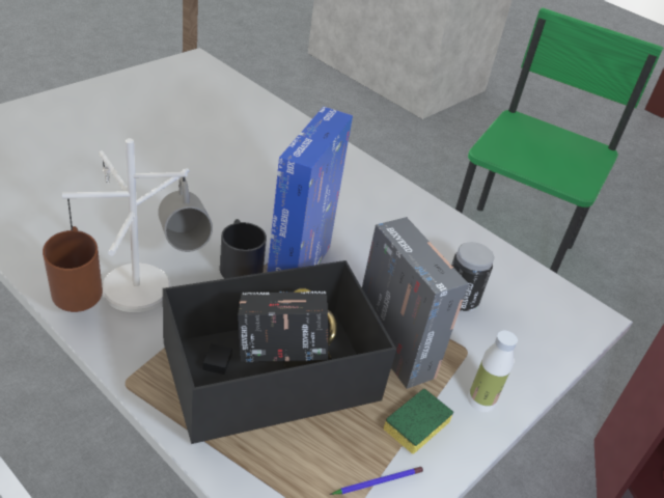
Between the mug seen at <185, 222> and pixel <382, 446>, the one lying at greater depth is the mug seen at <185, 222>.
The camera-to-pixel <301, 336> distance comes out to 1.07 meters.
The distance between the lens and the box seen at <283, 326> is 1.07 meters.
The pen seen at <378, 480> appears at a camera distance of 1.04 meters.
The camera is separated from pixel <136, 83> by 1.81 meters.
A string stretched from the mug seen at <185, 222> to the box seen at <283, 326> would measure 0.36 meters.
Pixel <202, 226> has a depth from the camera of 1.31 meters.
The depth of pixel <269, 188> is 1.55 meters.
